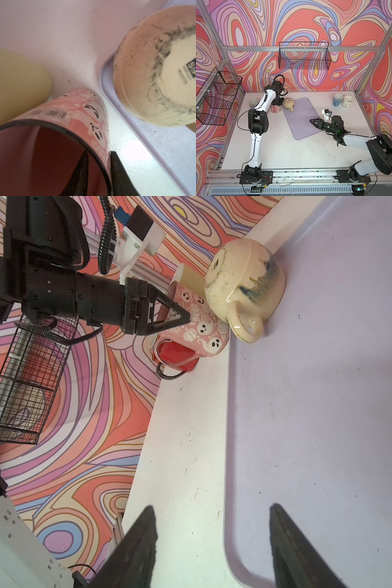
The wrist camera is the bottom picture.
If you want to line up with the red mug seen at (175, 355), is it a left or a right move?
left
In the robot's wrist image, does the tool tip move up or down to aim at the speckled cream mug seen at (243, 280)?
up
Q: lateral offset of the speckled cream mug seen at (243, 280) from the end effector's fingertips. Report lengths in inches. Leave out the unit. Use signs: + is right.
1.8
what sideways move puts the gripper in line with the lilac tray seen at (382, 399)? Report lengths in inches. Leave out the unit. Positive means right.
5.1
